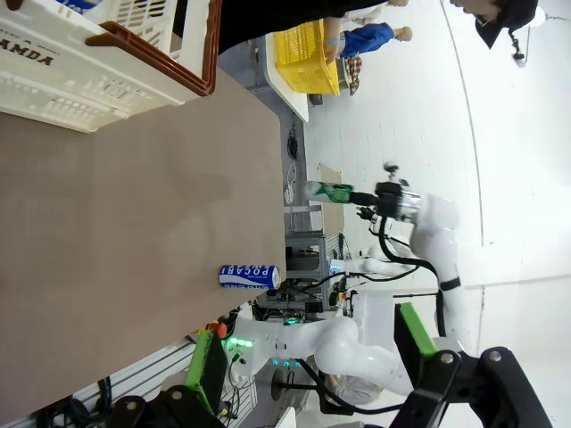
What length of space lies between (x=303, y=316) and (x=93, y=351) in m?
2.641

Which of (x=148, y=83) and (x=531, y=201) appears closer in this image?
(x=148, y=83)

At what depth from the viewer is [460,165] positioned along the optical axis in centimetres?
392.7

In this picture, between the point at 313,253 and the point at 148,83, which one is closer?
the point at 148,83

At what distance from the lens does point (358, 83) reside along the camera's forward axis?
4.483 meters

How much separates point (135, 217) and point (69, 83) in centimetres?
26.7

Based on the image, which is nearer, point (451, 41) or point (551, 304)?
point (551, 304)

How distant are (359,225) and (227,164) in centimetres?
398.6

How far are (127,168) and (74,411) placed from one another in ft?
1.386

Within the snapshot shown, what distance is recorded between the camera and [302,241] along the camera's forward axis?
9.953 feet

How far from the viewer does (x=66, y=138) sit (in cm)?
34.1

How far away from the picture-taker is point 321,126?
478.8 centimetres

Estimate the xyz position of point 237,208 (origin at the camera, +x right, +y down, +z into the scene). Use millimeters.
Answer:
(-124, -28, 812)

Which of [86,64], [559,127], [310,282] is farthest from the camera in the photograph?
[559,127]

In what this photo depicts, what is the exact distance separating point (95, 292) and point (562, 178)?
196.63 inches

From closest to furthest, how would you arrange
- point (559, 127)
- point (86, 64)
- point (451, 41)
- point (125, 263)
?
point (86, 64), point (125, 263), point (559, 127), point (451, 41)

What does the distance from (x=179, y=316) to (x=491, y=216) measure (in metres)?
4.351

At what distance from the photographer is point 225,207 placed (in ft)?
2.452

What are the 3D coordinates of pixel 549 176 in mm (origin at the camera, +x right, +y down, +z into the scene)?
(3576, -589, 3333)

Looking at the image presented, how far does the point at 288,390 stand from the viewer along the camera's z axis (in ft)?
11.750

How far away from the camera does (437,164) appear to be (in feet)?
13.357

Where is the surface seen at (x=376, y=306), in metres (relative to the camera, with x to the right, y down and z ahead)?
(0.833, 0.804, 2.835)

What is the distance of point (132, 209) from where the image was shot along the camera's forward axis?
1.521ft
